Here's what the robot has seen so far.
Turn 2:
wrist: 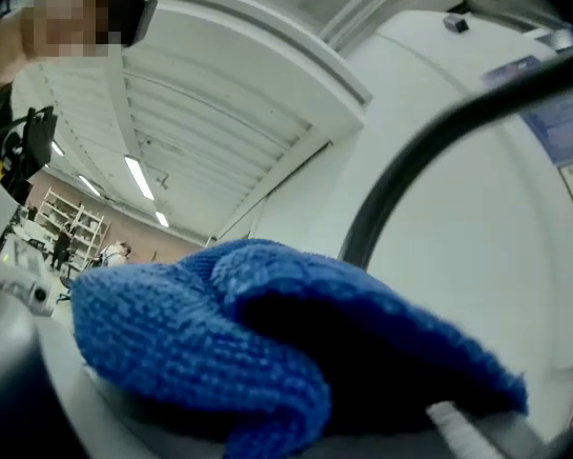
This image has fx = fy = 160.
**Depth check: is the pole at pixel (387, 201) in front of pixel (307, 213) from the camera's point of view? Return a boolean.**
True

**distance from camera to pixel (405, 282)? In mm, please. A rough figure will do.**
About 378 mm

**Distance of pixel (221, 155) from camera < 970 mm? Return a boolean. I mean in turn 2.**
False

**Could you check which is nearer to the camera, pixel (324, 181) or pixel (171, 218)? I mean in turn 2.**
Pixel (324, 181)

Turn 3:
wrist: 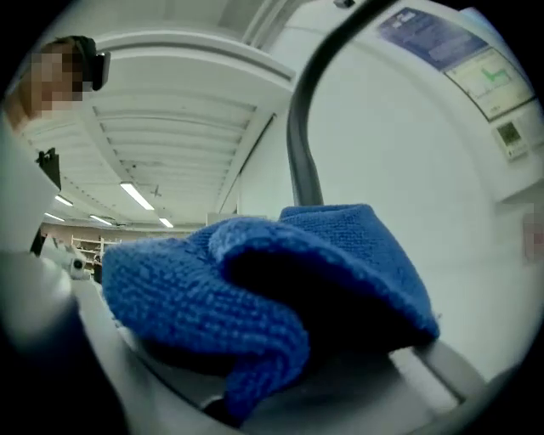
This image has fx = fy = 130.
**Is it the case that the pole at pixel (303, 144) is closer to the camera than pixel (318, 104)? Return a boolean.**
True

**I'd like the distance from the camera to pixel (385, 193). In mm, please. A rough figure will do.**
About 336 mm

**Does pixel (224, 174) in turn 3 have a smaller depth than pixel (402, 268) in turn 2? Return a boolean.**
False

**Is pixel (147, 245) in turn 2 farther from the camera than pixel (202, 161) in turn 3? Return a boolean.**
True

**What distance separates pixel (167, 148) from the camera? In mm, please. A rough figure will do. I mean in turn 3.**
About 1253 mm

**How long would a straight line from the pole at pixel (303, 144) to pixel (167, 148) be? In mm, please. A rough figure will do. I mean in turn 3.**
About 1930 mm

